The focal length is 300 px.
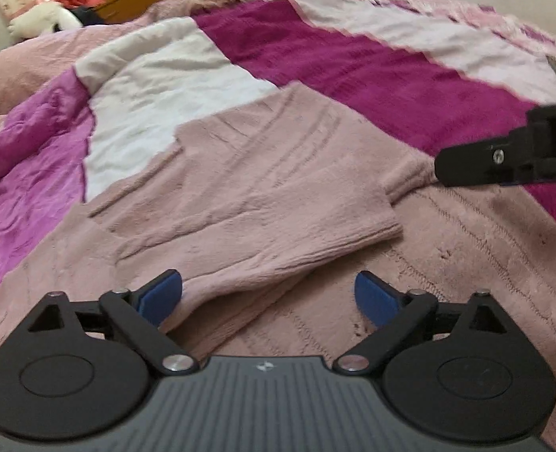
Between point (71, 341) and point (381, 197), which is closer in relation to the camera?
point (71, 341)

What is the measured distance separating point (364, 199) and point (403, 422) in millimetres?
158

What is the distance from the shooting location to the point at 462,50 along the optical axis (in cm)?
32.5

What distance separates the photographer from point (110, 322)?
0.08 metres

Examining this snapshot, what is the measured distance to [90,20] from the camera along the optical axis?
137.6cm

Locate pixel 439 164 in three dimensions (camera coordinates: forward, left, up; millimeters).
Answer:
(118, -73, 27)

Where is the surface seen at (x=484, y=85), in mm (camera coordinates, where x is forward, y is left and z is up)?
(268, -256, 165)

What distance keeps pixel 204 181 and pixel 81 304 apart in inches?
7.55

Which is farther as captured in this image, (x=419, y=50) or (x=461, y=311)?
(x=419, y=50)

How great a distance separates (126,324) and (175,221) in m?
0.15

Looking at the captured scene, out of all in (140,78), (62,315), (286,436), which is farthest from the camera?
(140,78)

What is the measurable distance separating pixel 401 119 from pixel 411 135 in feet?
0.09

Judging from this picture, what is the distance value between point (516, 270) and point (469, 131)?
0.478 feet

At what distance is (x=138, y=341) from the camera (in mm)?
66

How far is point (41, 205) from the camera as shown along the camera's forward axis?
1.103 ft

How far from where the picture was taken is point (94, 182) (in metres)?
0.33

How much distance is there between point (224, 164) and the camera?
26.8cm

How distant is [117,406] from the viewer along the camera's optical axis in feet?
0.14

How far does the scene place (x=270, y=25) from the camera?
471mm

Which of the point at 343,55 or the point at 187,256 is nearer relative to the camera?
the point at 187,256

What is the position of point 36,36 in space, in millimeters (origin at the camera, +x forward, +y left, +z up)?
(1255, 1733, 1324)

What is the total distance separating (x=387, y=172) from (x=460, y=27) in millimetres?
432

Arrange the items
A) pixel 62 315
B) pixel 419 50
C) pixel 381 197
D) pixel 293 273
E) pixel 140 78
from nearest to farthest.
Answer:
pixel 62 315, pixel 293 273, pixel 381 197, pixel 419 50, pixel 140 78
